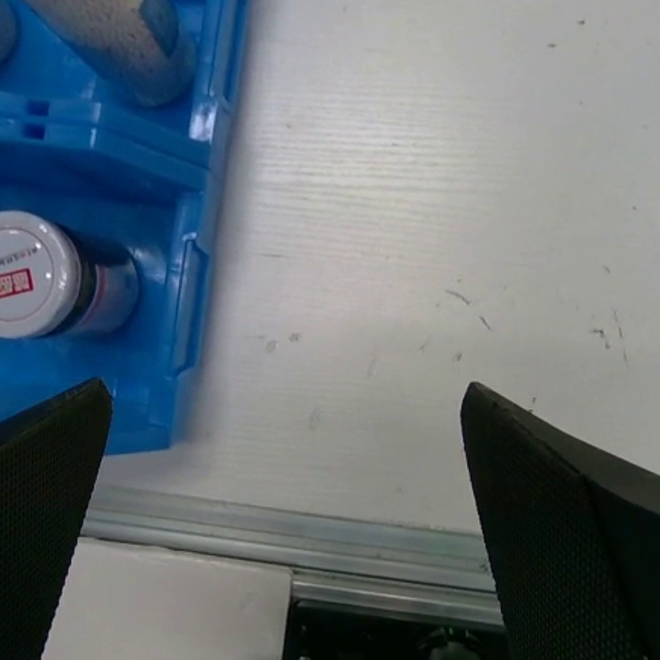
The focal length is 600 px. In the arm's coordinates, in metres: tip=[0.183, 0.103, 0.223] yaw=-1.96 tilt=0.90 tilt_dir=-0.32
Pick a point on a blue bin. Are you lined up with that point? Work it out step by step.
Blue bin: pixel (40, 137)
Spot straight below the gripper: (331, 359)
Offset right in the picture: about -0.125 m
Offset up in the picture: about 0.102 m
Picture right, in the arm's axes = (cos(yaw), sin(yaw)) = (cos(-1.96), sin(-1.96)) = (-0.379, -0.925)
Picture up, in the arm's axes = (-sin(yaw), cos(yaw)) = (0.925, -0.379)
Move = offset right * picture right + offset up * picture up = -0.125 * (-0.379, -0.925) + 0.102 * (0.925, -0.379) = (0.142, 0.077) m
New position = tip + move = (0.183, 0.103) + (0.142, 0.077) = (0.325, 0.180) m
Length of the move = sqrt(0.142^2 + 0.077^2) = 0.162 m
Lined up (within 0.02 m)? 0.162 >= 0.02, so no
